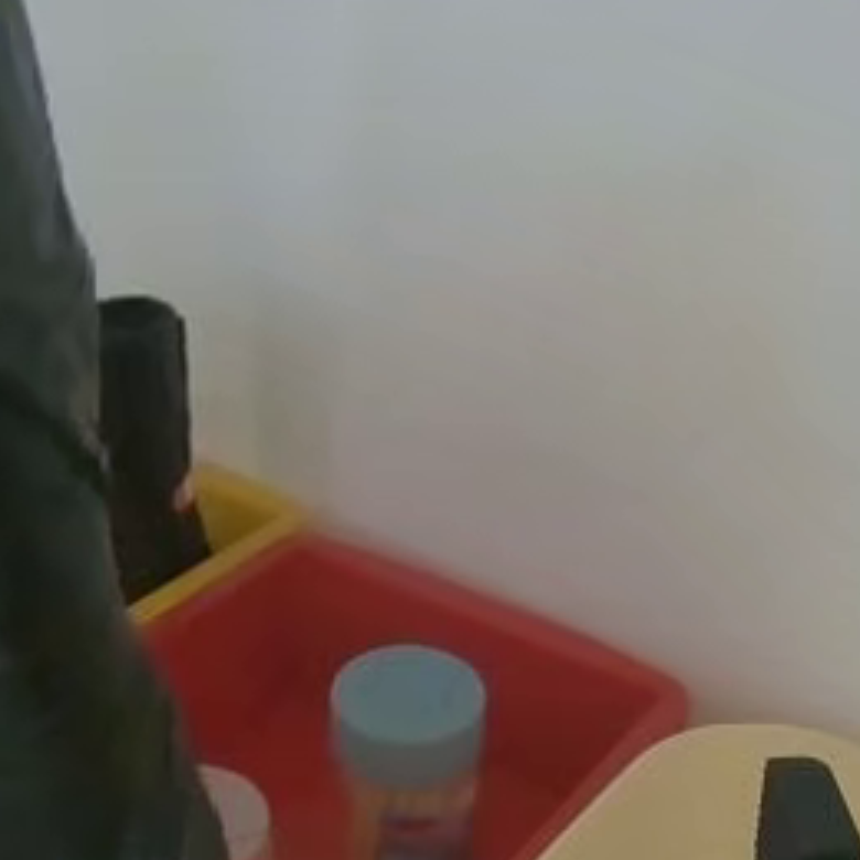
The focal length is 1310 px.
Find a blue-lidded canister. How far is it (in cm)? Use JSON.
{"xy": [408, 706], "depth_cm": 40.7}
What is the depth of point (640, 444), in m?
0.44
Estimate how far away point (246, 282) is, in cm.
51.9
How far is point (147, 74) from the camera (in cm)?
50.8
